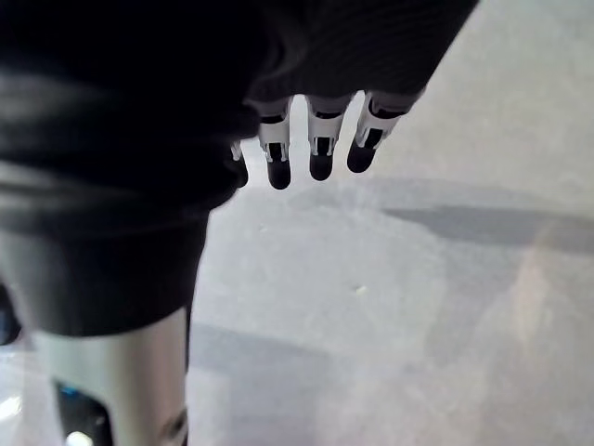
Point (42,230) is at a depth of 47 millimetres.
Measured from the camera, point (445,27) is 63 millimetres away.
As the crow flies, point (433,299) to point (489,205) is 81 millimetres.
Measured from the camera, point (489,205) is 208 millimetres away.
